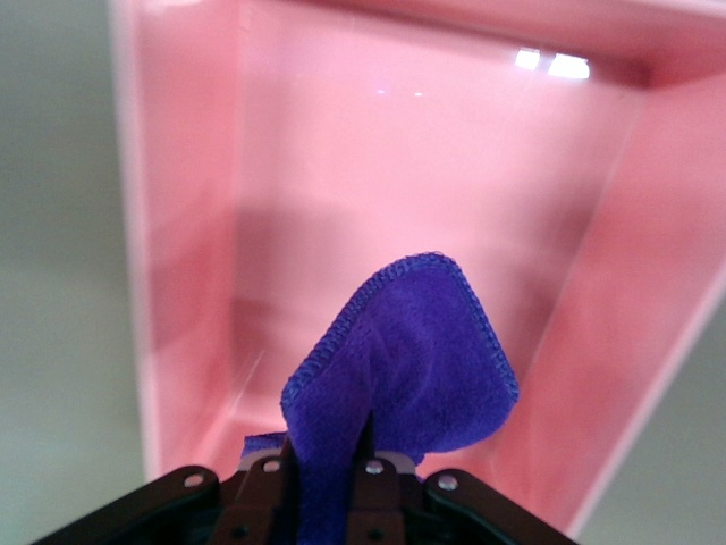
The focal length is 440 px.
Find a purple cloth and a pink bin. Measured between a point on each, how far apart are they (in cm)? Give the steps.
Purple cloth: at (412, 354), depth ≈ 14.6 cm
Pink bin: at (538, 141), depth ≈ 25.0 cm
Gap in the image plane ≈ 13.2 cm
Depth gap = 25.0 − 14.6 = 10.4 cm
Distance = √(gap in the image plane² + depth gap²) = √(13.2² + 10.4²) = 16.8 cm
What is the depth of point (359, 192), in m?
0.27
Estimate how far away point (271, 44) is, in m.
0.23
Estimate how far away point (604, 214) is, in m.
0.26
